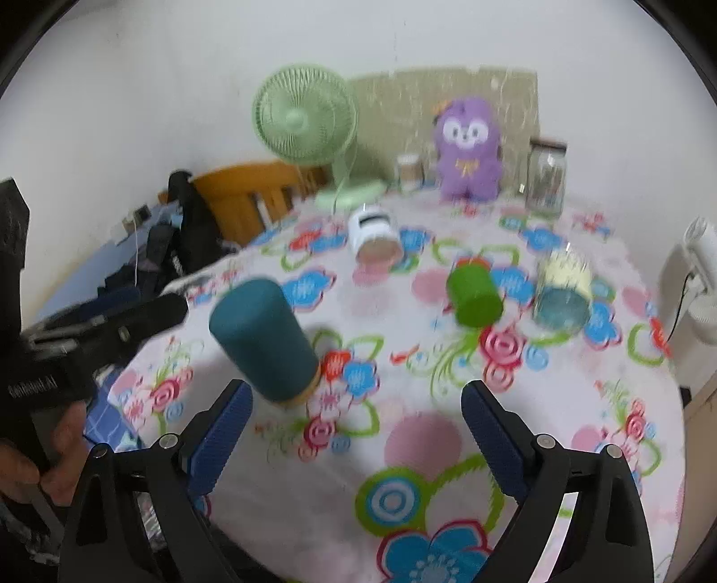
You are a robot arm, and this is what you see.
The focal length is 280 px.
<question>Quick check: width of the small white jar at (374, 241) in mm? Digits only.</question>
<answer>64</answer>
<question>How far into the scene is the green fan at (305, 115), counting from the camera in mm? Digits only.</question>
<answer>401</answer>
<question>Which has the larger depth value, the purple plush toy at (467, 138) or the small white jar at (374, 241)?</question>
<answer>purple plush toy</answer>
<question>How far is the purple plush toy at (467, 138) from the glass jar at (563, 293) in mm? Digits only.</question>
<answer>384</answer>
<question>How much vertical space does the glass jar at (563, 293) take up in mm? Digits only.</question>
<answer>66</answer>
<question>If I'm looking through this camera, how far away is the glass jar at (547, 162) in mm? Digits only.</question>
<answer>336</answer>
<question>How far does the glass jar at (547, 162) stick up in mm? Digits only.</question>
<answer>130</answer>
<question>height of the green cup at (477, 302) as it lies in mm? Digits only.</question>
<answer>48</answer>
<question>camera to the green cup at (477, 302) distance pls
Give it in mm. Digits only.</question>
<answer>235</answer>
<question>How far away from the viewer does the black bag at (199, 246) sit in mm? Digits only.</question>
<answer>901</answer>
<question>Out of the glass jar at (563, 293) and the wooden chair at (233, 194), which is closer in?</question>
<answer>glass jar</answer>
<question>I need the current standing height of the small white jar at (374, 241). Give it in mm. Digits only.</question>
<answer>67</answer>
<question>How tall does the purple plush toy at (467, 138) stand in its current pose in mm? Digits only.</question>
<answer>191</answer>
